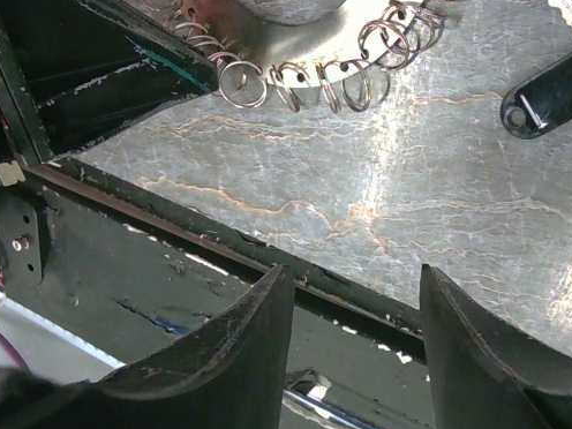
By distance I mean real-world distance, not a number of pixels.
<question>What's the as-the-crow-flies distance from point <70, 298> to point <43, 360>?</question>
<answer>around 0.097 m</answer>
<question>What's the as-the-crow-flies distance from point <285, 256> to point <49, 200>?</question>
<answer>around 0.184 m</answer>
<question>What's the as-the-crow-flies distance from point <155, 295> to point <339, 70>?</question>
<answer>around 0.198 m</answer>
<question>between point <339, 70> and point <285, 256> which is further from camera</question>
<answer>point <285, 256></answer>
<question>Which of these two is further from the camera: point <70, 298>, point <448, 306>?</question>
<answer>point <70, 298></answer>
